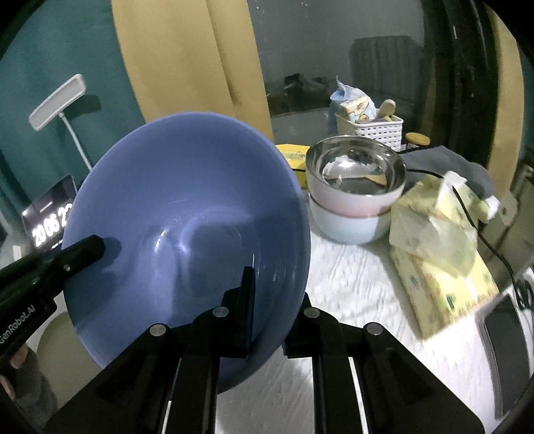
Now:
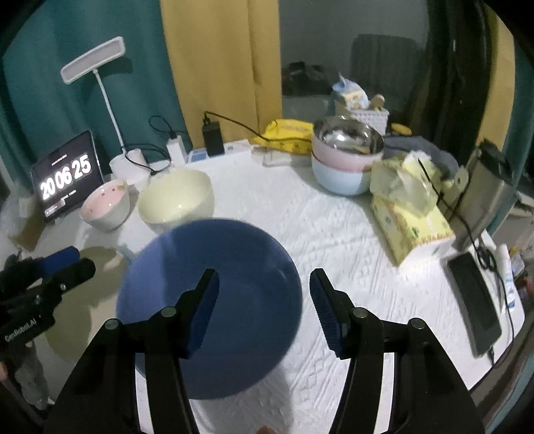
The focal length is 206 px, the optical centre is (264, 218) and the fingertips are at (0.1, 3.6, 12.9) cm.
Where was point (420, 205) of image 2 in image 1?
[459, 261]
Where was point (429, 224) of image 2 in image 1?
[469, 287]
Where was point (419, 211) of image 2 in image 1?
[456, 269]
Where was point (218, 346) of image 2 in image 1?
out of view
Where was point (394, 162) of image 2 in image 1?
[424, 201]
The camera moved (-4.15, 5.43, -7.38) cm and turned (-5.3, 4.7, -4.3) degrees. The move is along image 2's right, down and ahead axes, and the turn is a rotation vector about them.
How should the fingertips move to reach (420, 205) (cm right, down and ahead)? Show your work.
Same point in image 1: (459, 261)
Lens distortion: too large to triangulate
Estimated depth ≈ 20.3 cm
Right of the camera ≈ 19.6 cm
Down from the camera ≈ -1.6 cm
Offset = (right, down, depth) − fingertips = (19.6, -1.6, 20.3) − (0.1, 3.6, 12.9) = (19.5, -5.2, 7.4) cm
If I closed now, would that point be between the fingertips? no
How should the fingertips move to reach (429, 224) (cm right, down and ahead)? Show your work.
Same point in image 1: (469, 287)
Lens distortion: too large to triangulate
Estimated depth ≈ 20.2 cm
Right of the camera ≈ 21.3 cm
Down from the camera ≈ 0.9 cm
Offset = (right, down, depth) − fingertips = (21.3, 0.9, 20.2) − (0.1, 3.6, 12.9) = (21.2, -2.7, 7.3) cm
If I closed now, would that point be between the fingertips? no
